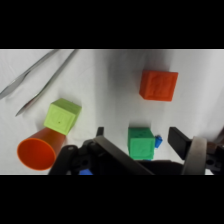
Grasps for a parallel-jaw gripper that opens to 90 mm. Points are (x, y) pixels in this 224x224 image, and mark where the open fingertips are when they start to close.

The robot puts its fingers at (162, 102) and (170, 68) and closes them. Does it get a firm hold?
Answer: Yes

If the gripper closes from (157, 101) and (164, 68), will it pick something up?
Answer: Yes

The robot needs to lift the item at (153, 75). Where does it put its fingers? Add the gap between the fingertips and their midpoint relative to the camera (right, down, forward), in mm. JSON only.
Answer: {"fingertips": [[152, 105], [157, 63]], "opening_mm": 88, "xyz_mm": [90, -59, 255]}

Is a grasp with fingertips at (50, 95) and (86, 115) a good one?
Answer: Yes

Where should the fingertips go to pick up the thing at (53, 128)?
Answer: [[47, 107], [82, 121]]

